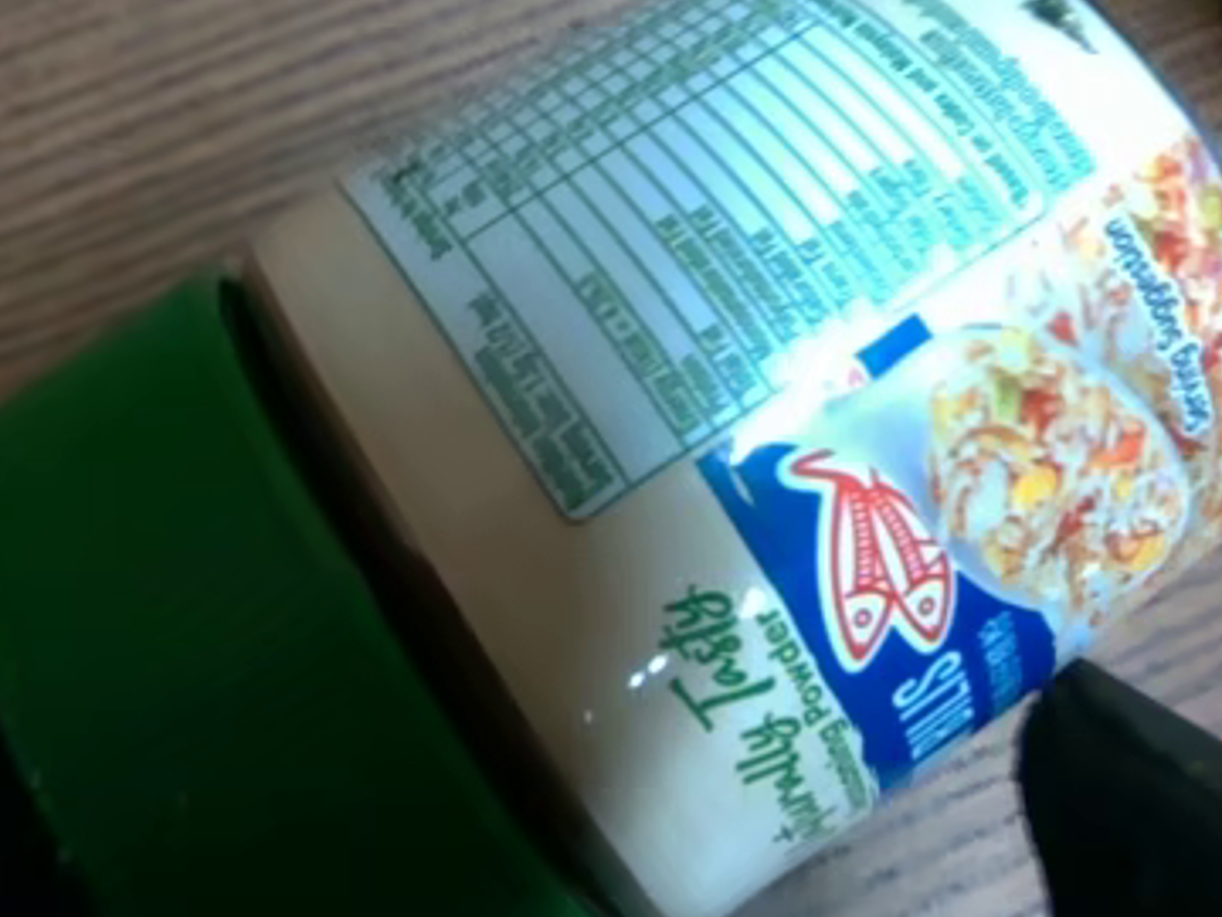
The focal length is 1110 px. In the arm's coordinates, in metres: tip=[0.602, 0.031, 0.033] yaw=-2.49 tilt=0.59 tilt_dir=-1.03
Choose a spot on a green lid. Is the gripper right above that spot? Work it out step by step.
Green lid: pixel (252, 776)
Where the gripper would land: (560, 705)
Offset right in the image ~ -0.020 m
Offset up in the image ~ 0.002 m
Image right, in the arm's axes = (cos(yaw), sin(yaw)) = (cos(-2.49), sin(-2.49)) = (-0.795, -0.606)
Image up, in the arm's axes = (-sin(yaw), cos(yaw)) = (0.606, -0.795)
Move = offset right * image right + offset up * image up = -0.020 * (-0.795, -0.606) + 0.002 * (0.606, -0.795) = (0.017, 0.011) m
Target = tip + move = (0.602, 0.031) + (0.017, 0.011) = (0.619, 0.042) m
Distance to move = sqrt(0.017**2 + 0.011**2) = 0.02025 m
Lined up (within 0.02 m)? 0.02025 >= 0.02, so no
